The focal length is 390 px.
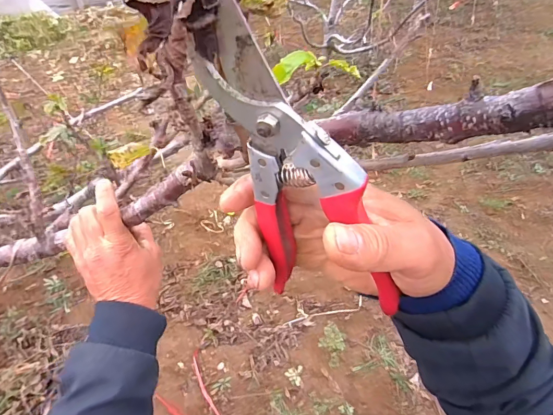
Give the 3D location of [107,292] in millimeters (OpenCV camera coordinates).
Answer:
(-183, 91, 429)

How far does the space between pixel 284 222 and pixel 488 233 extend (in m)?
2.524

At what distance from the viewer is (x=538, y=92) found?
160 mm

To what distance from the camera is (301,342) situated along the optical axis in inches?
71.32

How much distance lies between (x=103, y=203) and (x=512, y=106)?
1.242ft

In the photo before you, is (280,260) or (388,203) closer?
(388,203)

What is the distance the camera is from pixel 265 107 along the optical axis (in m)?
0.188

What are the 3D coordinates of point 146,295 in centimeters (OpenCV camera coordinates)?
(-14.6, 9.8, 44.3)

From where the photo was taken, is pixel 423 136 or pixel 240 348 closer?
pixel 423 136

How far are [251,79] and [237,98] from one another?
0.012m

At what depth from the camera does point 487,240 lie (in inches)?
92.49

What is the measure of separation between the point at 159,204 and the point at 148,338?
0.505ft

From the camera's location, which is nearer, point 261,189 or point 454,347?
point 261,189

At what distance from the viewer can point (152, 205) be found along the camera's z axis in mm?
397

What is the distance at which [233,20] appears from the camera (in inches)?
6.58

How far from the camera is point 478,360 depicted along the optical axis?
295 mm

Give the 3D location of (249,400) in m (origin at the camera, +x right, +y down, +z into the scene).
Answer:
(-0.109, 0.784, 1.618)

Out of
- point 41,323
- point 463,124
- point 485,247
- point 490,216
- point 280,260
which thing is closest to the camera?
point 463,124

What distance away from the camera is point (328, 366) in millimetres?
1728

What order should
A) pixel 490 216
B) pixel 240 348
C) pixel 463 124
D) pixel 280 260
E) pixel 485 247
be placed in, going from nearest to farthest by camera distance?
pixel 463 124
pixel 280 260
pixel 240 348
pixel 485 247
pixel 490 216

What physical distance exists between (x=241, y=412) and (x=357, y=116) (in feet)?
5.233

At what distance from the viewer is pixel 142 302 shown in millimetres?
439

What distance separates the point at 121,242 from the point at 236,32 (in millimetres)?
310
